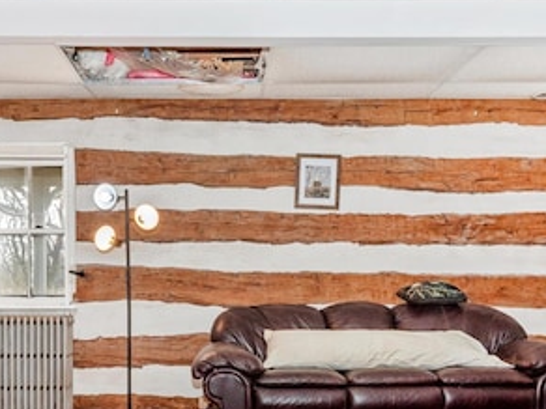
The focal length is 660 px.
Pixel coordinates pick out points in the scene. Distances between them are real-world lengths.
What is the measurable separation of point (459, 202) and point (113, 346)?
2793 mm

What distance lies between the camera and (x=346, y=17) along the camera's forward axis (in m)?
3.68

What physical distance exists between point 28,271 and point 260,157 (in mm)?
1964

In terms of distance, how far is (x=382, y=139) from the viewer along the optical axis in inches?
201

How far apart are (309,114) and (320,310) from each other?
1473 mm

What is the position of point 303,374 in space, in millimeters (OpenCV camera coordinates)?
(177, 989, 3753)

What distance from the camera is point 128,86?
465 centimetres

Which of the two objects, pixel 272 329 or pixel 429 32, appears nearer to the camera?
pixel 429 32

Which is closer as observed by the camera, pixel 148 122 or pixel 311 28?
pixel 311 28

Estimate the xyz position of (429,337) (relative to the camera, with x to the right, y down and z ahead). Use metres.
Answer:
(0.98, 0.84, 4.15)

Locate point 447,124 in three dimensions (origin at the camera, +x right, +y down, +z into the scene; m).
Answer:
(1.29, -0.57, 5.16)

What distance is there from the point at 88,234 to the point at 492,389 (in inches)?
117

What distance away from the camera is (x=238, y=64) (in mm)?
4421

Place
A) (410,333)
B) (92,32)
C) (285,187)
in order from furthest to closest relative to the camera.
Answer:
(285,187), (410,333), (92,32)

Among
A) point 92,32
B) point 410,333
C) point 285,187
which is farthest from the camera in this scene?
point 285,187

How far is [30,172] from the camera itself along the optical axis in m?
5.04

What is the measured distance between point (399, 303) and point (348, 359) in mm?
972

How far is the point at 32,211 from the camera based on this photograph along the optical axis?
500 cm

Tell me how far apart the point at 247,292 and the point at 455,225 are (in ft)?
5.35

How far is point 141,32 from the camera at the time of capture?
3572mm

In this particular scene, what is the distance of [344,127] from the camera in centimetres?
511

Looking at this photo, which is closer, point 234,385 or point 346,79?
point 234,385

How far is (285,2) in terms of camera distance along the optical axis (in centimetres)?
365
